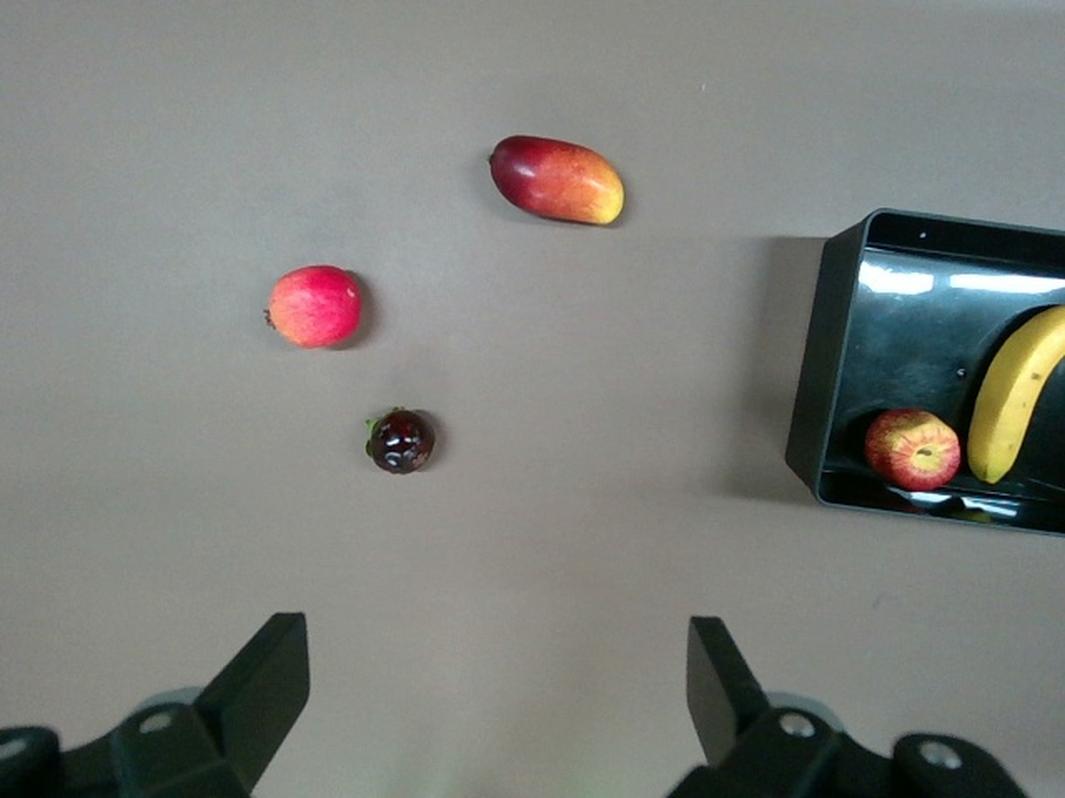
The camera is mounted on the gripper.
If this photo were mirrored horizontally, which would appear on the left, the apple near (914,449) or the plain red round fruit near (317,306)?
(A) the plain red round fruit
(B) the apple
(B)
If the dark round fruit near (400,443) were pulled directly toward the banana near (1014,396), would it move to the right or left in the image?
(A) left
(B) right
(B)
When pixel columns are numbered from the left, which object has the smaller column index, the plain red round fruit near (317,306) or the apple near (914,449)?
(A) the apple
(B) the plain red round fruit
(B)
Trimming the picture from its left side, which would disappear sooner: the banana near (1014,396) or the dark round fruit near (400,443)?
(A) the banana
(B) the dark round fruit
(B)
